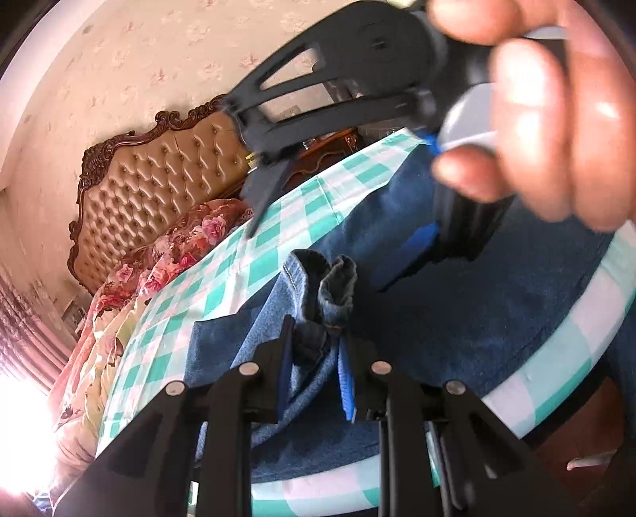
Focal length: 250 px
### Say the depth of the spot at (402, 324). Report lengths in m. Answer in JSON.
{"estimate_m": 0.165}

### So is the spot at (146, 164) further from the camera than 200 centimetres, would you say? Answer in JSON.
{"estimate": false}

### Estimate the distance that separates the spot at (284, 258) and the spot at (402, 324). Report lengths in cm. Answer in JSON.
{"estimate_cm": 21.8}

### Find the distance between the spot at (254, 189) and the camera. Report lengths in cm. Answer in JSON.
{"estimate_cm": 11.2}

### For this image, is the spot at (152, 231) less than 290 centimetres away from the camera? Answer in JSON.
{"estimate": true}

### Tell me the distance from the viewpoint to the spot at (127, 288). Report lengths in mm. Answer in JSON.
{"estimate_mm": 1128}

